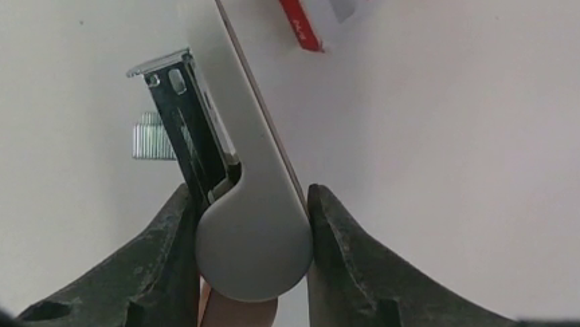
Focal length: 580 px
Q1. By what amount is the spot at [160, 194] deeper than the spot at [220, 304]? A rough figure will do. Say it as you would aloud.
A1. six centimetres

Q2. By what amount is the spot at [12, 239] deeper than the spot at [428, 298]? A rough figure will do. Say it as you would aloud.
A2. eight centimetres

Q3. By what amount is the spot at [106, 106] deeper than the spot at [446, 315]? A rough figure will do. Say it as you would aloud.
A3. nine centimetres

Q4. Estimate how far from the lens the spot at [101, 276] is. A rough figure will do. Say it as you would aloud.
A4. nine centimetres

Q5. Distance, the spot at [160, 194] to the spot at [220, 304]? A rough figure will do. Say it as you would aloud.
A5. seven centimetres

